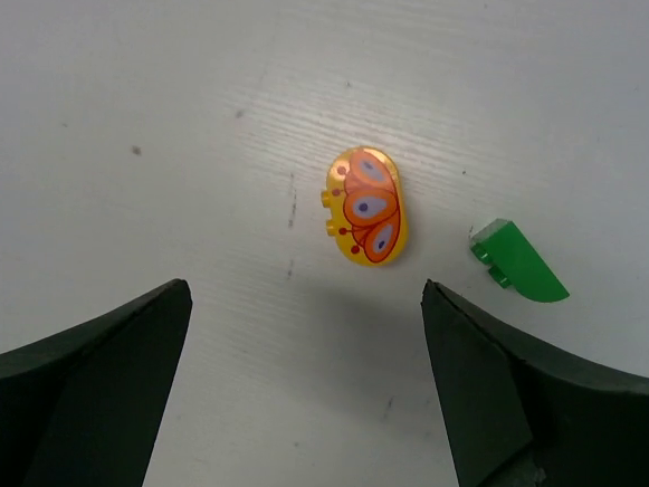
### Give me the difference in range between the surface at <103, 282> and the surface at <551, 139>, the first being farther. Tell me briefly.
The front-to-back separation from the surface at <551, 139> back to the surface at <103, 282> is 0.059m.

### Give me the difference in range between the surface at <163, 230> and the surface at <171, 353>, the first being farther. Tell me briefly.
The front-to-back separation from the surface at <171, 353> back to the surface at <163, 230> is 0.157m.

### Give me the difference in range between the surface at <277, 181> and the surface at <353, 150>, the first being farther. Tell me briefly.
The front-to-back separation from the surface at <353, 150> back to the surface at <277, 181> is 0.040m.

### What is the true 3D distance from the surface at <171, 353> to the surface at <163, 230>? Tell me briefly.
A string stretched from the surface at <171, 353> to the surface at <163, 230> would measure 0.173m.

